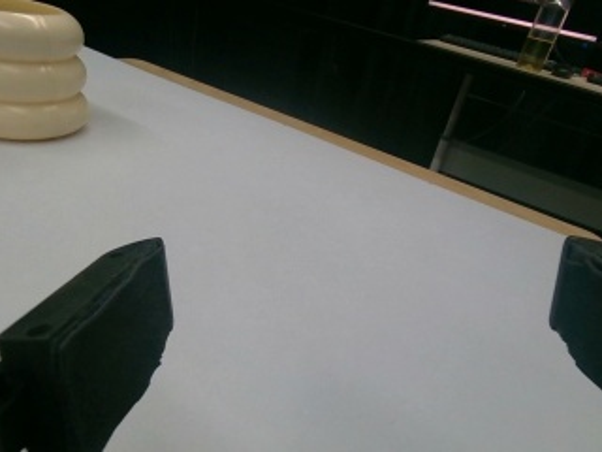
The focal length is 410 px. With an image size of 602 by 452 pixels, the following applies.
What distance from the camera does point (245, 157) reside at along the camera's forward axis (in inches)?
16.50

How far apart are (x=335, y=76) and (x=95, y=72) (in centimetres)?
117.8

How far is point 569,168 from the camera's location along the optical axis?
61.21 inches

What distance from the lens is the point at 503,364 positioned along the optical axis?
23.2cm

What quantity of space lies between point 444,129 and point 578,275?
1720 millimetres

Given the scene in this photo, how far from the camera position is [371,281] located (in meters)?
0.279

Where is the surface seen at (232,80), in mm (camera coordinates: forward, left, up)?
(1629, 268, 576)

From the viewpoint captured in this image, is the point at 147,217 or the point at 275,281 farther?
the point at 147,217

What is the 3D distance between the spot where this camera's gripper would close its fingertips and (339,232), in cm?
21.6

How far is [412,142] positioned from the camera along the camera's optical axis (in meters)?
1.718

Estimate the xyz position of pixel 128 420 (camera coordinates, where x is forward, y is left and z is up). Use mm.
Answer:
(168, 69, -78)

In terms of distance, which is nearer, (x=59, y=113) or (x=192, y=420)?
(x=192, y=420)

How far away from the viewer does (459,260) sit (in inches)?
12.74

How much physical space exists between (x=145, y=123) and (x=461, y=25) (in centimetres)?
142.6

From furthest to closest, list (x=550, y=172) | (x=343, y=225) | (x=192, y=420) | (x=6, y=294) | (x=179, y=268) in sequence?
(x=550, y=172), (x=343, y=225), (x=179, y=268), (x=6, y=294), (x=192, y=420)

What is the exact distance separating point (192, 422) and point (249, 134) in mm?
358

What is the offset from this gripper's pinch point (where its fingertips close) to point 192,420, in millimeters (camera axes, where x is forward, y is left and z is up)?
(61, 60, -75)

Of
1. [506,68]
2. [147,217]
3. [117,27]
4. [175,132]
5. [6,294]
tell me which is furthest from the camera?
[117,27]

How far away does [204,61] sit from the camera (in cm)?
158.9

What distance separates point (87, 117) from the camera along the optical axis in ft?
1.297

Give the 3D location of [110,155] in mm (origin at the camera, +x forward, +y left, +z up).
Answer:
(366, 166, 62)

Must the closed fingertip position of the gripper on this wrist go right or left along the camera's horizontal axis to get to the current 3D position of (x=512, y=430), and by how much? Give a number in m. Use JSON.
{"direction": "right", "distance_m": 0.090}

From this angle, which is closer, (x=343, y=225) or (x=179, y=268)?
(x=179, y=268)

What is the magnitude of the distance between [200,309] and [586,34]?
65.68 inches

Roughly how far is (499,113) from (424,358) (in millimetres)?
1636

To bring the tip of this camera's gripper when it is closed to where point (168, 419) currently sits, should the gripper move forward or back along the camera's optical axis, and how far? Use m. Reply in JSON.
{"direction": "forward", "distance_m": 0.060}

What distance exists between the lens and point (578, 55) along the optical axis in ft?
4.413
